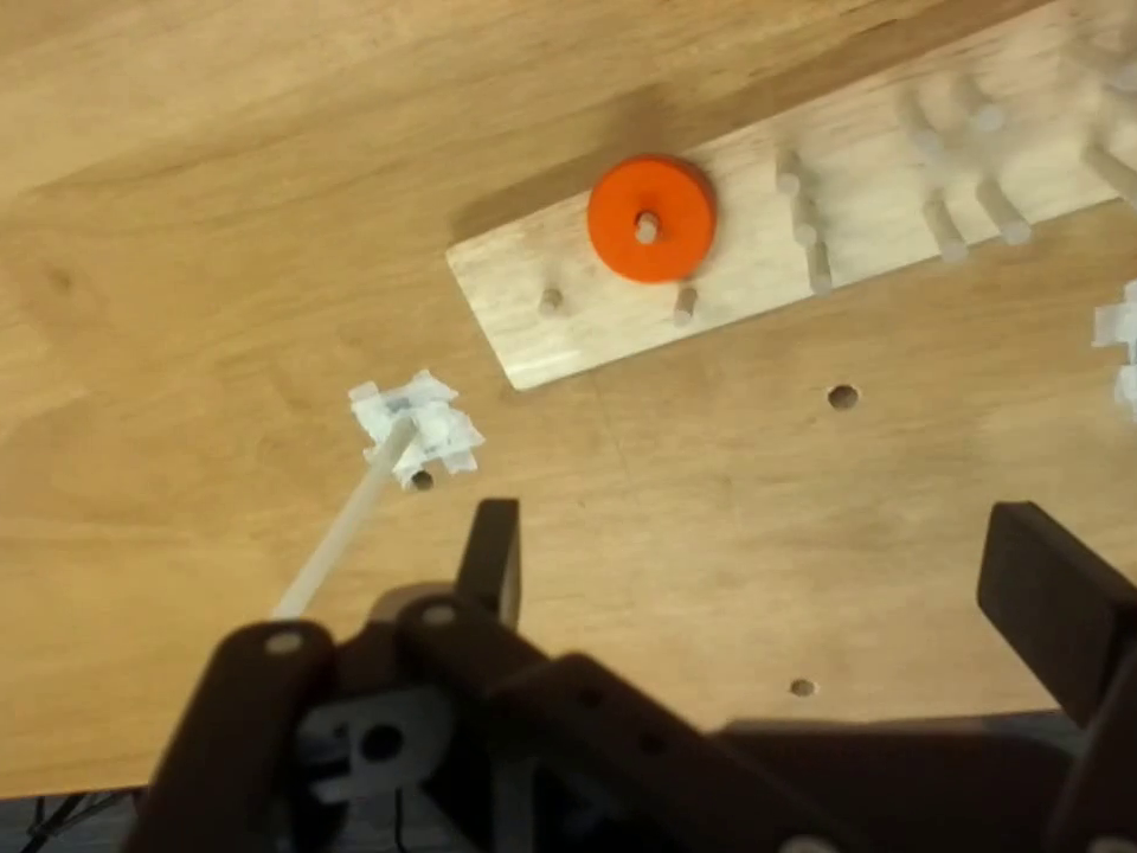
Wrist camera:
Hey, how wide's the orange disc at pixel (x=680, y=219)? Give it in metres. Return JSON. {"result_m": 0.036}
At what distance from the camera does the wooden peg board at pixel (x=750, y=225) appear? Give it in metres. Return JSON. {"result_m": 0.257}
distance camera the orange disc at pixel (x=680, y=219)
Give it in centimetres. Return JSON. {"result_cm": 24.4}
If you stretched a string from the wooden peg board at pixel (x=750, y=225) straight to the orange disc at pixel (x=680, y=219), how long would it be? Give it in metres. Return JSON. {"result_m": 0.025}
